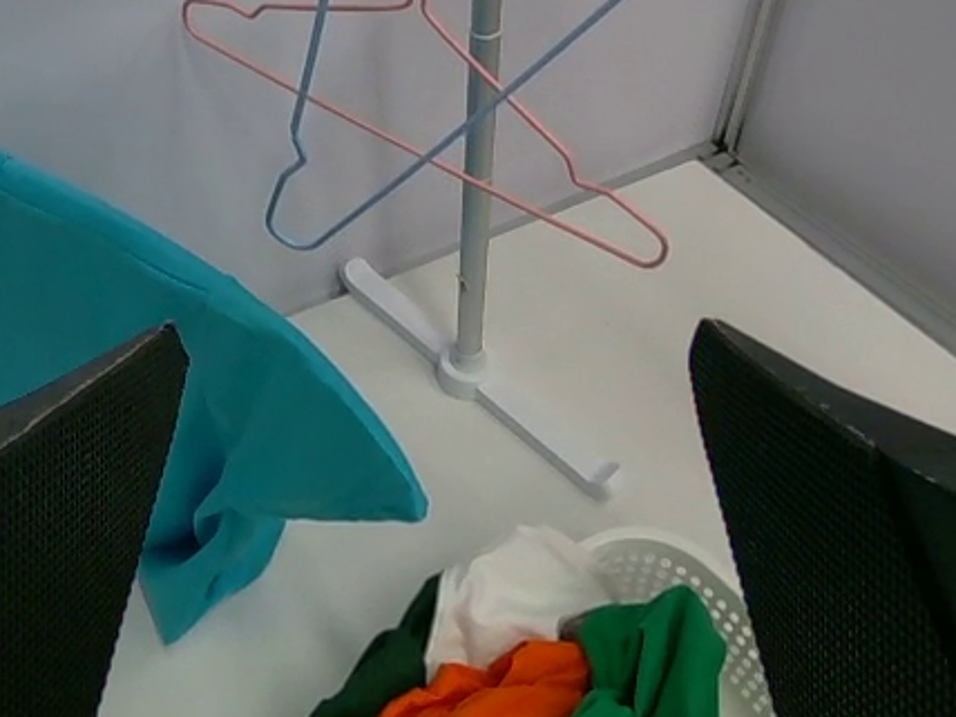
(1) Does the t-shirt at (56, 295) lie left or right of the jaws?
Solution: left
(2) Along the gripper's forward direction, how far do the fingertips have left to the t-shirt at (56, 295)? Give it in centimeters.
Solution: ~16.8 cm
